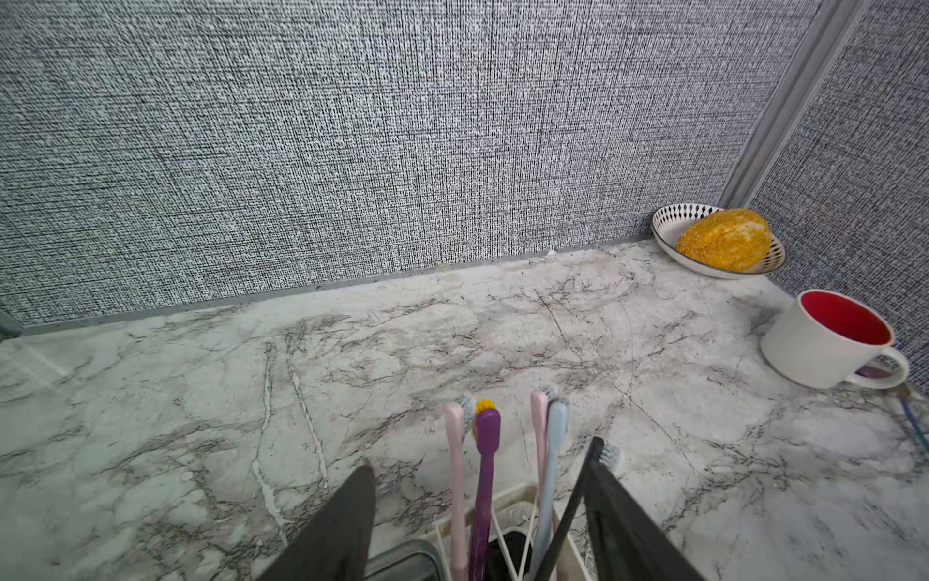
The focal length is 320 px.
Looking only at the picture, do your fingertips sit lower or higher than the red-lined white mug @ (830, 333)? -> Lower.
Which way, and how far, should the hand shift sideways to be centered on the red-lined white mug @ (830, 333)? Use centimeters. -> Right: 37.4cm.
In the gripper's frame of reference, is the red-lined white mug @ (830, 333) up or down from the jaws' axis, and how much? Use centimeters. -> Down: 9.8cm.
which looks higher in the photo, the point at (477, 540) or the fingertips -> The fingertips.
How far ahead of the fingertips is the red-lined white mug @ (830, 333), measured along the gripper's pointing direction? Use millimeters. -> About 225mm.
